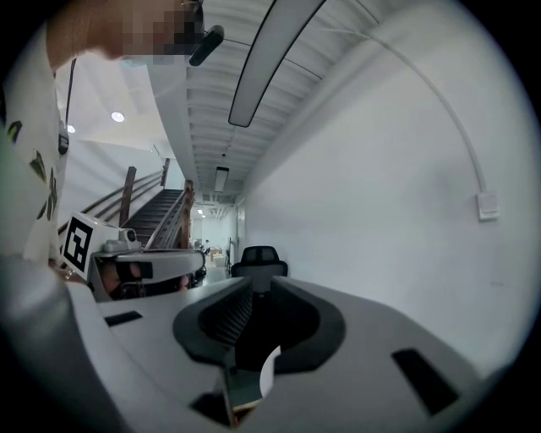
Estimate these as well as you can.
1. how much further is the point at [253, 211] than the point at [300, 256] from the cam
Roughly 1.28 m.
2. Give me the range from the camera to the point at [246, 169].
Roughly 2.54 m.
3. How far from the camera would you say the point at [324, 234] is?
Roughly 0.85 m.
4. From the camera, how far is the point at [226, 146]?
Roughly 1.78 m.
